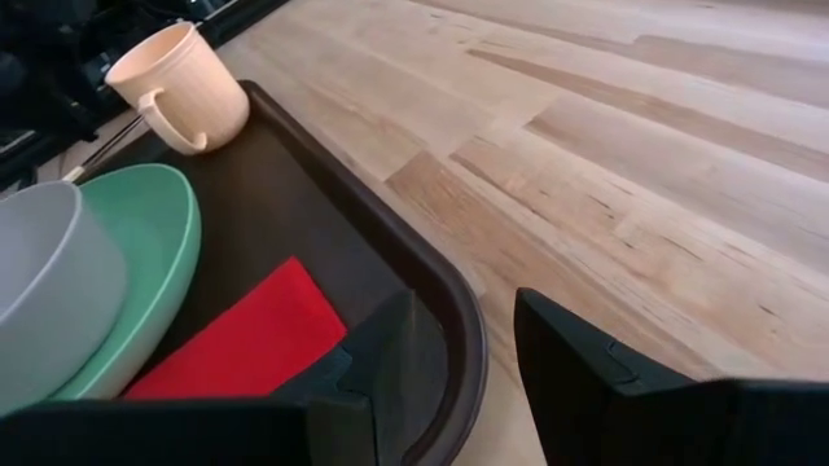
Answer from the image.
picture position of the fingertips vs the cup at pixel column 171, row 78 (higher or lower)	lower
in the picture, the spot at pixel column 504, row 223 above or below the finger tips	above
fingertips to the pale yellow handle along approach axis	26.4cm
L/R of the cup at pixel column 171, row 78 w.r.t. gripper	left
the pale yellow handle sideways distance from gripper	left by 21.4cm
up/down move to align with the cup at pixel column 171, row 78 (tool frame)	up by 5.5cm
